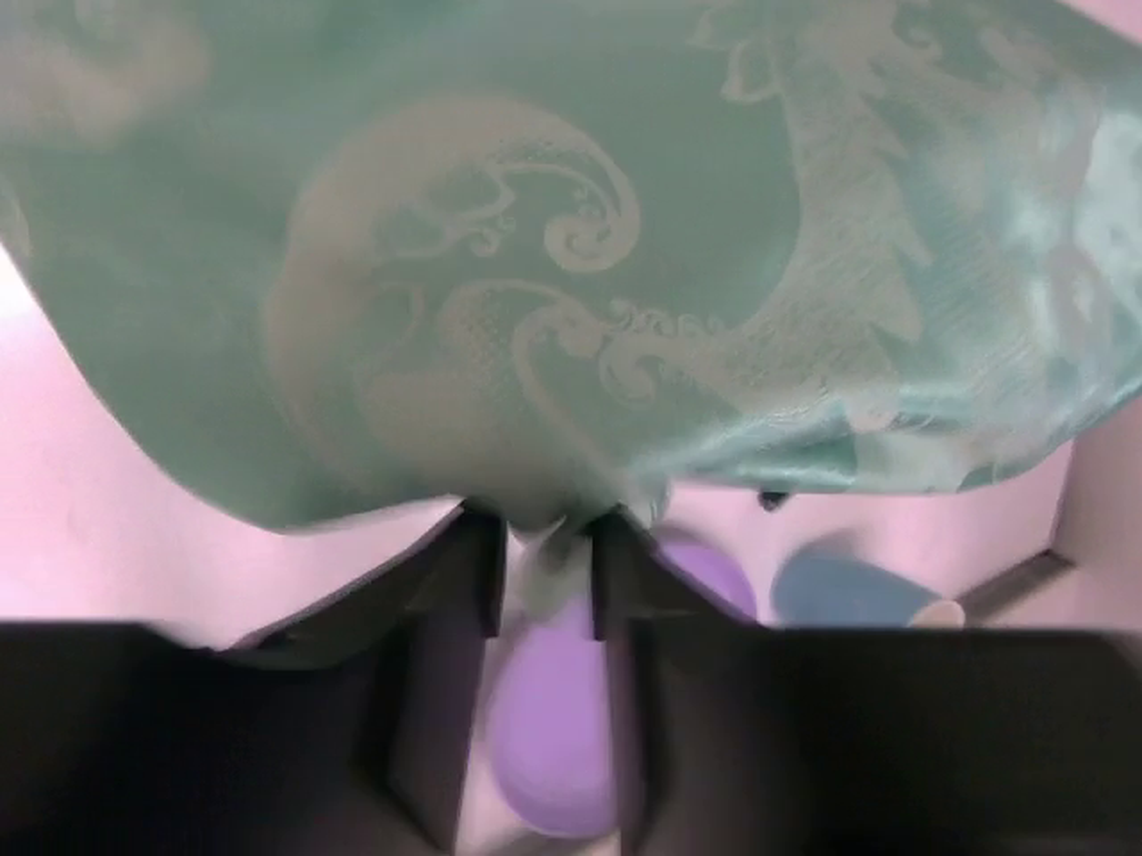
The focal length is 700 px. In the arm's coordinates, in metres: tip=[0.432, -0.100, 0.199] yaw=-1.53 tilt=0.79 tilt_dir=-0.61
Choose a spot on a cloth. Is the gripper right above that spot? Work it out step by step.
Cloth: at (536, 268)
Going straight down, the gripper lands at: (542, 512)
Gap right in the image ≈ 0.007 m
Gap up in the image ≈ 0.050 m
Image right, in the arm's axes = (cos(yaw), sin(yaw)) = (cos(-1.53), sin(-1.53)) = (0.041, -0.999)
Image up, in the arm's axes = (-sin(yaw), cos(yaw)) = (0.999, 0.041)
Move = gap right · image right + gap up · image up = 0.007 · (0.041, -0.999) + 0.050 · (0.999, 0.041) = (0.050, -0.005) m
Goal = tip + move = (0.432, -0.100) + (0.050, -0.005) = (0.482, -0.105) m
Distance to move = √(0.050² + (-0.005)²) = 0.050 m
Lined up (within 0.02 m)? 0.050 ≥ 0.02, so no
